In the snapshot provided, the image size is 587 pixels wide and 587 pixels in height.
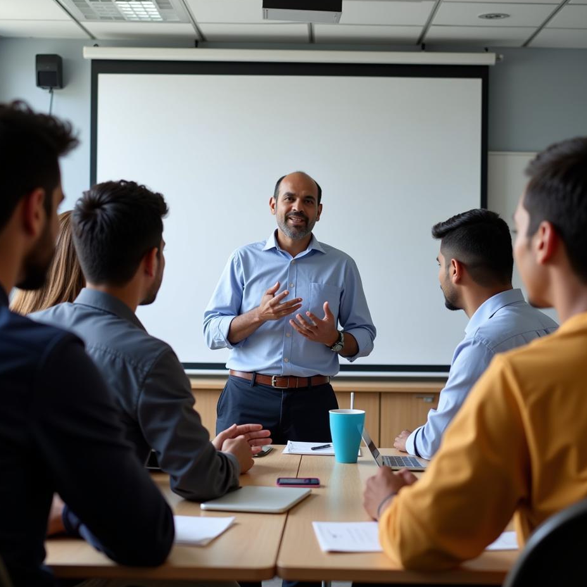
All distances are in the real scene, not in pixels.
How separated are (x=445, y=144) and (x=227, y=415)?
2.50 meters

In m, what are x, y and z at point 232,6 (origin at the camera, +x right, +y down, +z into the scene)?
(-0.35, -1.63, 4.23)

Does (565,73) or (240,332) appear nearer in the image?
(240,332)

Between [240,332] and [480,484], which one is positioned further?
[240,332]

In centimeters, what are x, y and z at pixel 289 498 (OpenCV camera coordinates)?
(-1, 45, 163)

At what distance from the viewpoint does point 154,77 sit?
477 cm

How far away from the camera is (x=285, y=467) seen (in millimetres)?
2020

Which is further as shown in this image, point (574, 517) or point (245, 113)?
point (245, 113)

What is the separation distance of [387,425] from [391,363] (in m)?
0.49

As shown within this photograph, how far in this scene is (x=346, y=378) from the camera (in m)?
4.66

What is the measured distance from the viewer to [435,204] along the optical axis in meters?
4.77

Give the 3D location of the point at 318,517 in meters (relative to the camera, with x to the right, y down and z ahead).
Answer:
(0.05, 0.46, 1.52)

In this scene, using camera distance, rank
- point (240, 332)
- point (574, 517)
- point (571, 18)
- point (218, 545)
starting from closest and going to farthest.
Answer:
1. point (574, 517)
2. point (218, 545)
3. point (240, 332)
4. point (571, 18)

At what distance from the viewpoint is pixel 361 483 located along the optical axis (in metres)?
1.82

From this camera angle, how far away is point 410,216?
4.78 meters

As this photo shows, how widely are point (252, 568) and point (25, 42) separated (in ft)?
14.9

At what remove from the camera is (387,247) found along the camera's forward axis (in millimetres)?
4778

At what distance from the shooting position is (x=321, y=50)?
4.78m

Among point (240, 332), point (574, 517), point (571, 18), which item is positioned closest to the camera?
point (574, 517)

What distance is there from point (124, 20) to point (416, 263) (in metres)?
2.35

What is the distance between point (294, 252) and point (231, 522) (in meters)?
2.07

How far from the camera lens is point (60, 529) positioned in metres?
1.39

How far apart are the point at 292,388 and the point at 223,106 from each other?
2.34 metres
